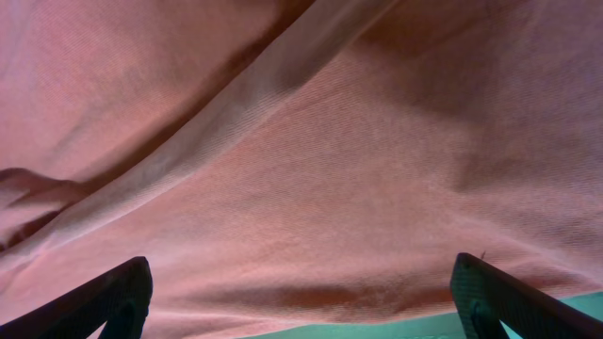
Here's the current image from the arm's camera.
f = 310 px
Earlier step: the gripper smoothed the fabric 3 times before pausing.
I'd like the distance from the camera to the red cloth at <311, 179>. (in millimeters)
139mm

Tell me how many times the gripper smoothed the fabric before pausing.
The gripper smoothed the fabric 3 times before pausing.

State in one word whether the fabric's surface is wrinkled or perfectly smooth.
Wrinkled

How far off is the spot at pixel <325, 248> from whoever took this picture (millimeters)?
156mm

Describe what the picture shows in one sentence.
A pinkish, creased cloth lies over a green surface, with two dark gripper fingers at the bottom corners of the view.

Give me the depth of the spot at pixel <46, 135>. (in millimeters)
166mm

